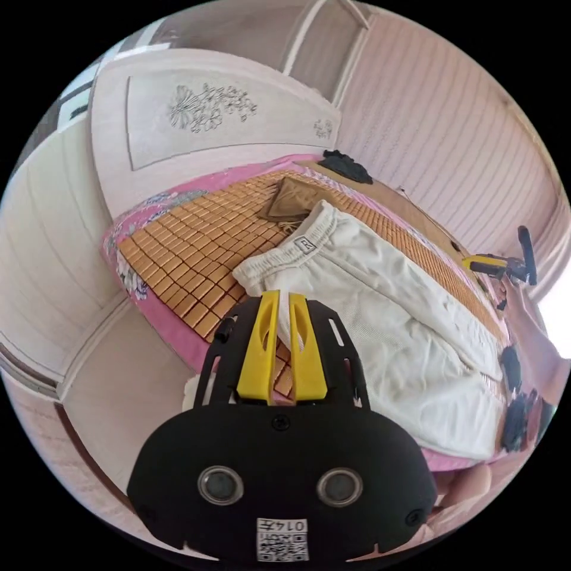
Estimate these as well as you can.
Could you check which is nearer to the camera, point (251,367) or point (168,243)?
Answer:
Point (251,367)
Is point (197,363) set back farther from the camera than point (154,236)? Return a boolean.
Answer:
False
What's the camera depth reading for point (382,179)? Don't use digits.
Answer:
One thousand three hundred eleven millimetres
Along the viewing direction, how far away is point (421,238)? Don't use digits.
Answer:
Seven hundred thirty millimetres
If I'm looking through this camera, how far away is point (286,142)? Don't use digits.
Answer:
Seven hundred eighty-seven millimetres
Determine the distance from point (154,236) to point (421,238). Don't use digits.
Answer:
One thousand one hundred thirty-three millimetres
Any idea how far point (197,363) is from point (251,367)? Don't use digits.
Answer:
Two hundred millimetres
